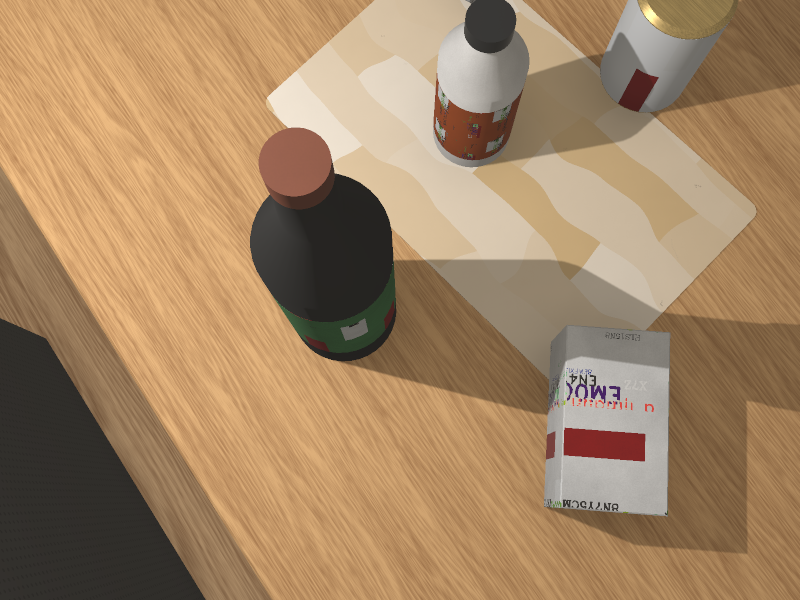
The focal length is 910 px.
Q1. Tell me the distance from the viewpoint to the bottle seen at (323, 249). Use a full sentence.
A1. The bottle seen at (323, 249) lies at roughly 17.2 in from the camera.

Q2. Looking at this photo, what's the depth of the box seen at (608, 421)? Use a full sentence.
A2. The estimated depth of the box seen at (608, 421) from the camera is 22.7 in.

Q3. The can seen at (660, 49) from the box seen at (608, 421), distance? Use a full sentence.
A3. The vector from the can seen at (660, 49) to the box seen at (608, 421) has a length of 9.7 in.

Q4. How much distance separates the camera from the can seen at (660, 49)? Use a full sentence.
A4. The camera is separated from the can seen at (660, 49) by 23.6 in.

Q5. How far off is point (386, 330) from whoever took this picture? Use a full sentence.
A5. Seen from the camera, point (386, 330) lies at a depth of 24.8 in.

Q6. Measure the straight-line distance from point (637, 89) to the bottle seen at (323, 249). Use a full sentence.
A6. The distance from point (637, 89) to the bottle seen at (323, 249) is 13.1 in.

